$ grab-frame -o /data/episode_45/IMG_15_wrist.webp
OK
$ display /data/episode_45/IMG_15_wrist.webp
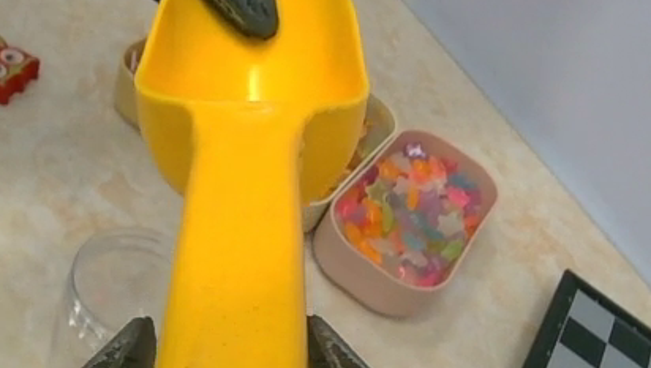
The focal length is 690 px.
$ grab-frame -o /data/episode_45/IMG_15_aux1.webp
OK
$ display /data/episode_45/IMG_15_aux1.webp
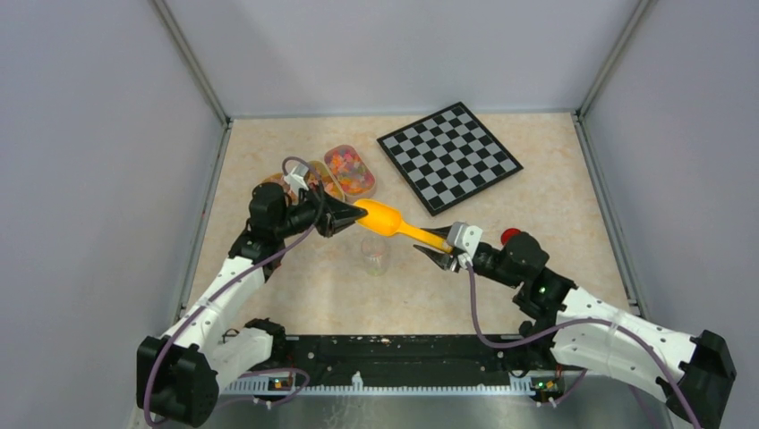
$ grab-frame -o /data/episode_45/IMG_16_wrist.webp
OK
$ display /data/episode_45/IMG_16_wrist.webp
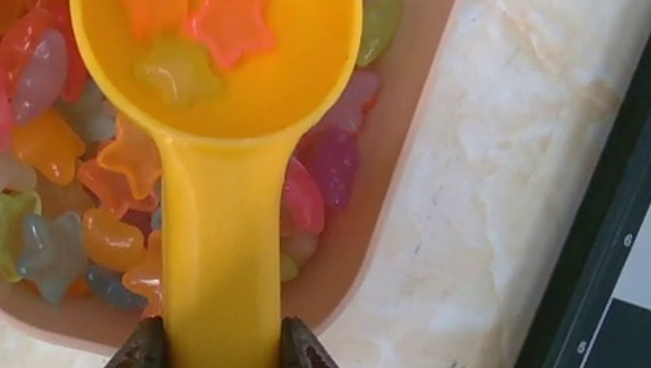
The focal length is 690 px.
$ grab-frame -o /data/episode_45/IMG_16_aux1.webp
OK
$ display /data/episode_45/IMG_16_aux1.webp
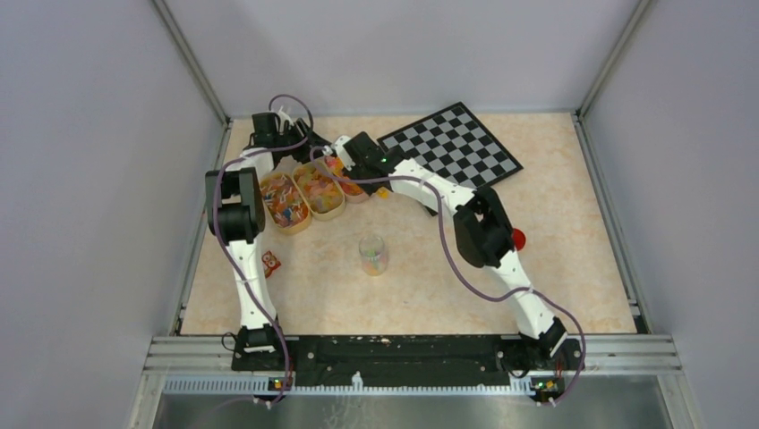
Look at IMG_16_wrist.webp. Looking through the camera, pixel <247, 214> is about thirteen centimetres away.
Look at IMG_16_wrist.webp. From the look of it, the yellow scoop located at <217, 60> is fourteen centimetres from the camera.
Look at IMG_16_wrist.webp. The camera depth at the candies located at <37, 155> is fifteen centimetres.
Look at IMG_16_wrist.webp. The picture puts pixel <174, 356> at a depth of twelve centimetres.
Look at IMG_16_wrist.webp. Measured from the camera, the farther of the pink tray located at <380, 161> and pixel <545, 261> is pixel <545, 261>.
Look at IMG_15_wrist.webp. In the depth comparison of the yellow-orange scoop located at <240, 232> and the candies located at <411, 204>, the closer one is the yellow-orange scoop.
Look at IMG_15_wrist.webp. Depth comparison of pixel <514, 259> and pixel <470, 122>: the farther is pixel <470, 122>.
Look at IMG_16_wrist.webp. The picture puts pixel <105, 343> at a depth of fifteen centimetres.
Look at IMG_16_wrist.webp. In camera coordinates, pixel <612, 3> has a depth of twenty-three centimetres.
